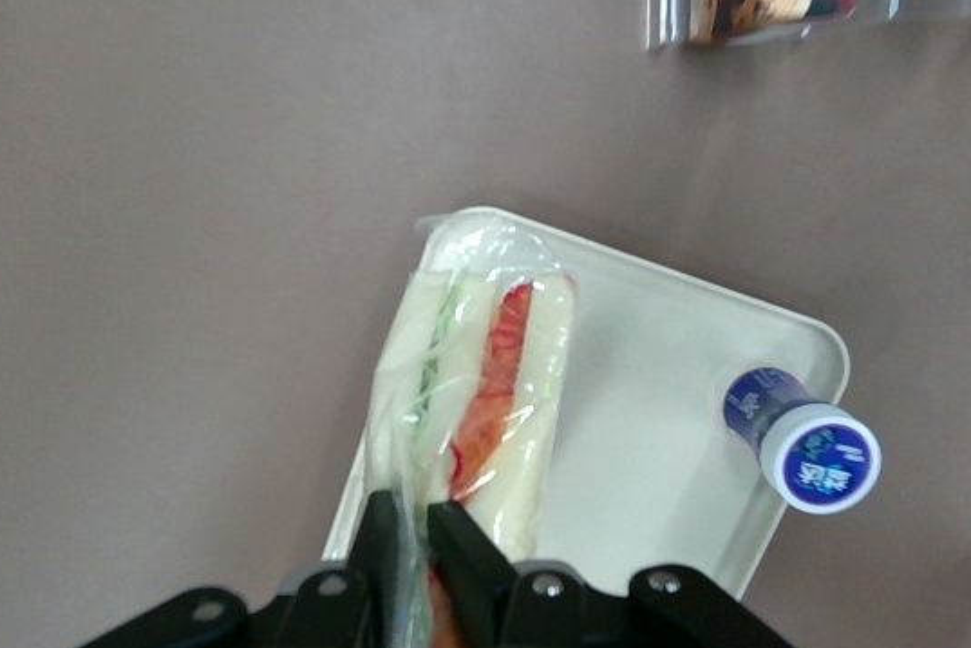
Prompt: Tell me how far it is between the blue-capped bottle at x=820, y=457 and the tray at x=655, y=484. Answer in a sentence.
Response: The blue-capped bottle at x=820, y=457 and the tray at x=655, y=484 are 117 mm apart.

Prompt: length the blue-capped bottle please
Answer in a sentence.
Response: The maximum extent of the blue-capped bottle is roughly 94 mm.

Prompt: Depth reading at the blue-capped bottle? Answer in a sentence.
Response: The depth of the blue-capped bottle is 353 mm.

